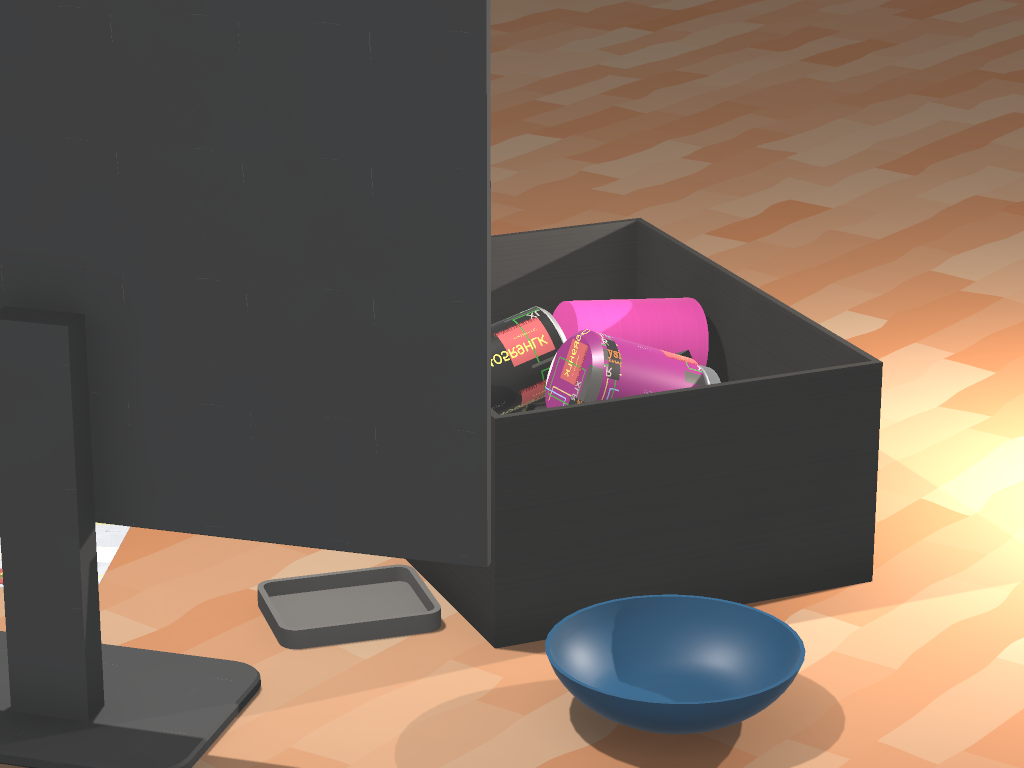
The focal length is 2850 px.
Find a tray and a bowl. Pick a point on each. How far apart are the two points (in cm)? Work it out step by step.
Tray: at (348, 606), depth: about 203.9 cm
Bowl: at (674, 661), depth: about 194.0 cm
Offset in the image plane: about 22.9 cm
Depth offset = 203.9 - 194.0 = 9.9 cm
Total distance = sqrt(offset in the image plane^2 + depth offset^2) = sqrt(22.9^2 + 9.9^2) = 24.9 cm
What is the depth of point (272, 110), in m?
1.702
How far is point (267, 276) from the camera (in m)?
1.739
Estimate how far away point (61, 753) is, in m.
1.806
